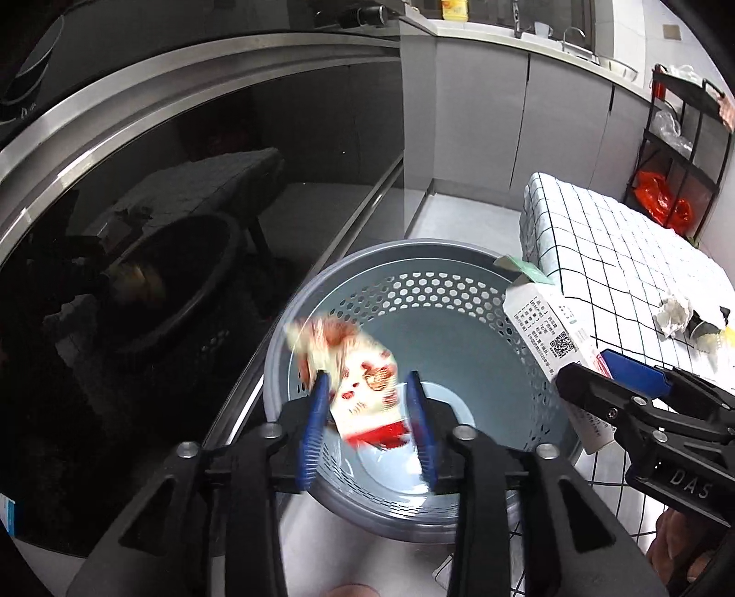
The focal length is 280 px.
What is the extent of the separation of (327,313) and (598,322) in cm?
28.5

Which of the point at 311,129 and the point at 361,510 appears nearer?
the point at 361,510

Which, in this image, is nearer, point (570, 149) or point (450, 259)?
point (450, 259)

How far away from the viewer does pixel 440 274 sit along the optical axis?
29.6cm

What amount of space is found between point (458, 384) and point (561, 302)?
0.718ft

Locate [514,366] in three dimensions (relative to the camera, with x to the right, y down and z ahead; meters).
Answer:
(0.159, 0.064, 0.274)

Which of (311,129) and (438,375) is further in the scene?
(438,375)

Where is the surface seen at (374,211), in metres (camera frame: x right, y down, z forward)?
(0.012, -0.194, 0.548)

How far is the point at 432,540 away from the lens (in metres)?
0.117

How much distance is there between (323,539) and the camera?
1.165ft

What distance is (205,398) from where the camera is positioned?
23.4cm

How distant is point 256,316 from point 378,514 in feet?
0.756

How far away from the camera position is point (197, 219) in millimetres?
185

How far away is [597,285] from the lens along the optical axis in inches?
10.07

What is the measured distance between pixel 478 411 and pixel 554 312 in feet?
0.719

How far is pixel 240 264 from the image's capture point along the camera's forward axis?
24.8cm

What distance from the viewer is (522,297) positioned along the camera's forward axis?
13.5 cm

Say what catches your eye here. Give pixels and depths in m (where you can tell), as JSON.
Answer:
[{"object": "black-checked white cloth", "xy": [619, 238]}, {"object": "grey perforated basket", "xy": [413, 250], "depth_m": 0.281}]
